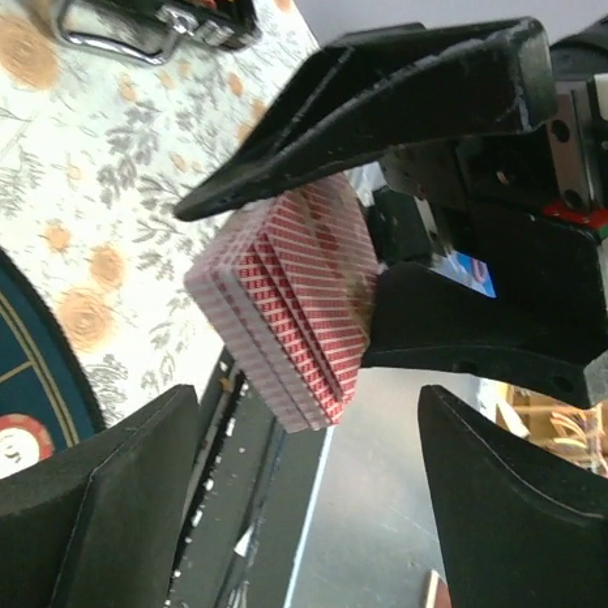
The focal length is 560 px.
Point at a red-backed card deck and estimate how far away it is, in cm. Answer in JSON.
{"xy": [282, 274], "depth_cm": 16.0}
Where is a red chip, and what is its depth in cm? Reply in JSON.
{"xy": [3, 444], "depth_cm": 27.8}
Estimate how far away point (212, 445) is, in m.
0.424
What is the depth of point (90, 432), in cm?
33.6
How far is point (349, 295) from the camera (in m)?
0.197
